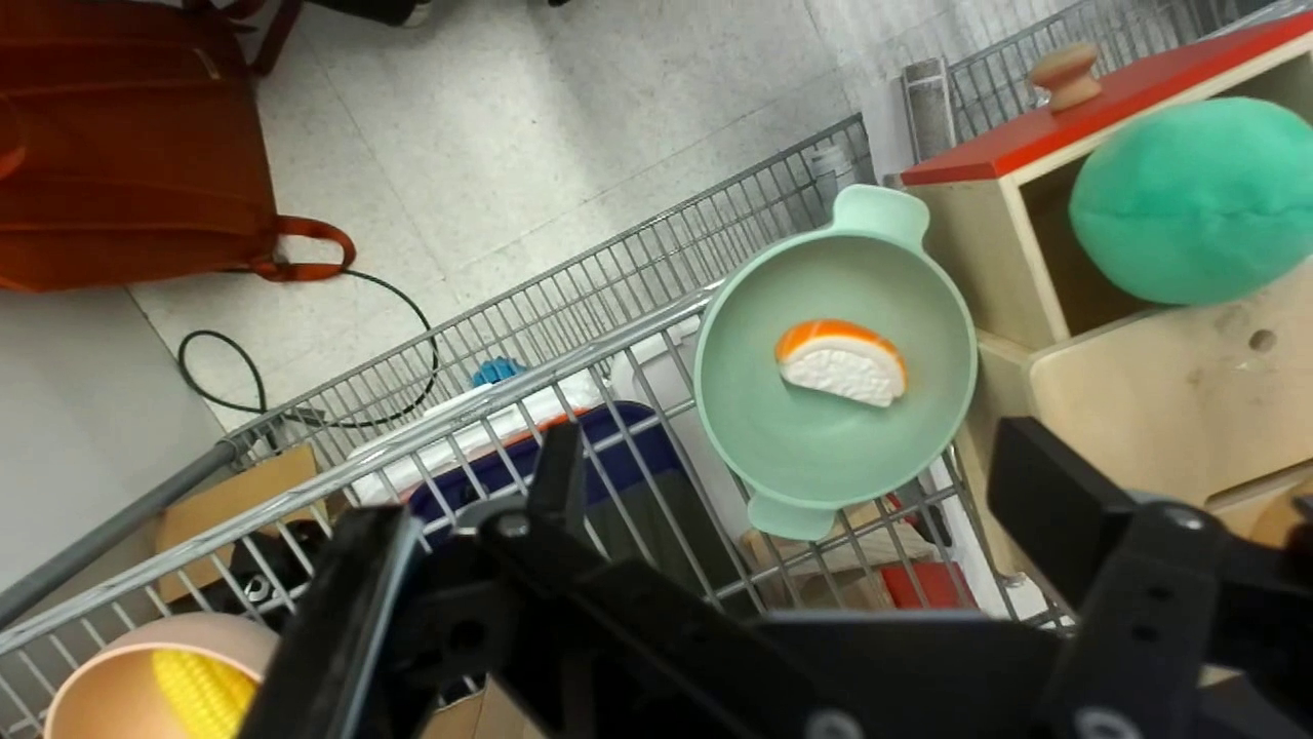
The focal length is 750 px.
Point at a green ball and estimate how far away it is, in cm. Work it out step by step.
Location: (1192, 196)
Opposite edges: (1190, 104), (1190, 304)
Apparent size = 304 - 104 = 200 px
Physical size: about 6.0 cm
Depth = focal length * physical size / apparent size = 750 * 6.0 / 200 = 22.5 cm
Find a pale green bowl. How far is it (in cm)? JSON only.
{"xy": [823, 450], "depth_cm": 35.8}
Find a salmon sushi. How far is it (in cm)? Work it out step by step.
Location: (836, 357)
Opposite edges: (778, 342), (906, 375)
Apparent size = sqrt((906 - 778)^2 + (375 - 342)^2) = 132 px
Physical size: about 5.7 cm
Depth = focal length * physical size / apparent size = 750 * 5.7 / 132 = 32.4 cm
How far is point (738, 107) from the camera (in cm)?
101.0
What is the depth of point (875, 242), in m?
0.306
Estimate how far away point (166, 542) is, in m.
0.801
